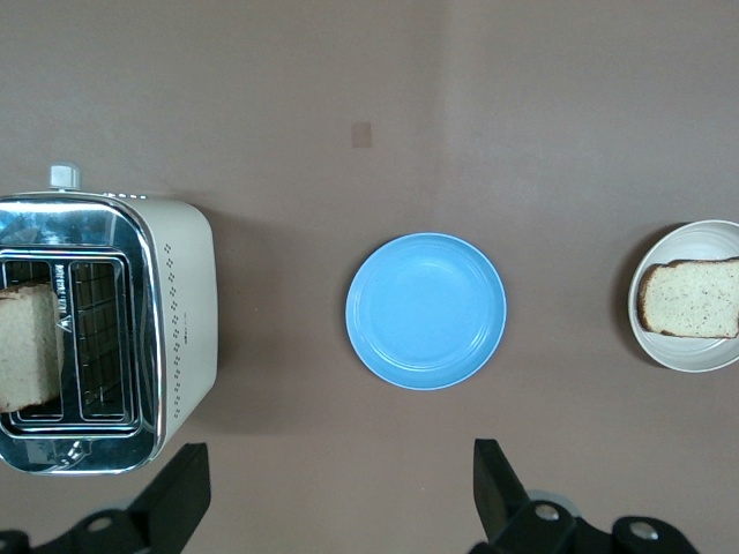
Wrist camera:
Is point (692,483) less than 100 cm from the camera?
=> yes
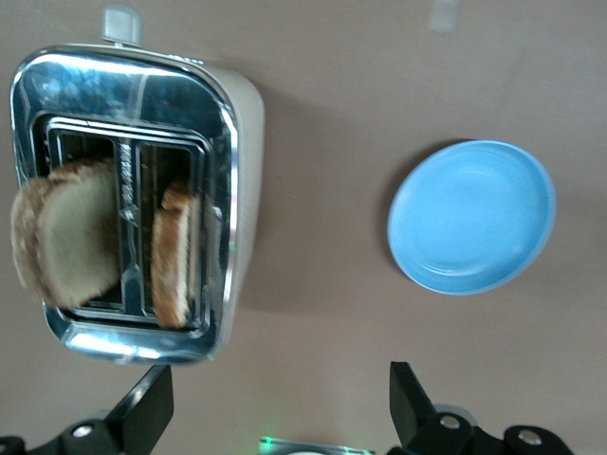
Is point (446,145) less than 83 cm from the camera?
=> yes
